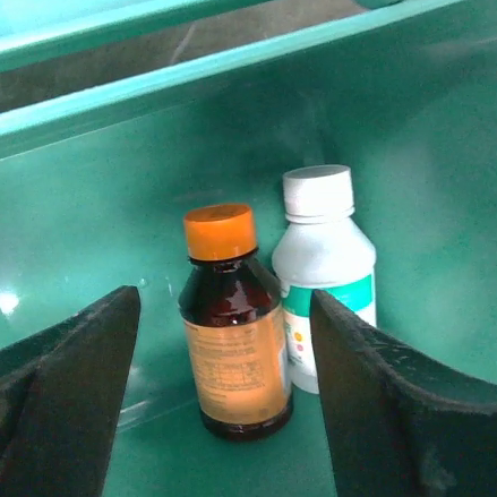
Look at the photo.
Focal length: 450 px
- If a tape measure were stretched from the orange cap at 221,231 to the white bottle at 324,251, which way would it unroll in the image, left or right?
= right
- If the white bottle at 324,251 and the orange cap at 221,231 traded places in a tray, with the white bottle at 324,251 moving to where the orange cap at 221,231 is, which way in the image would the white bottle at 324,251 move, left or right?
= left
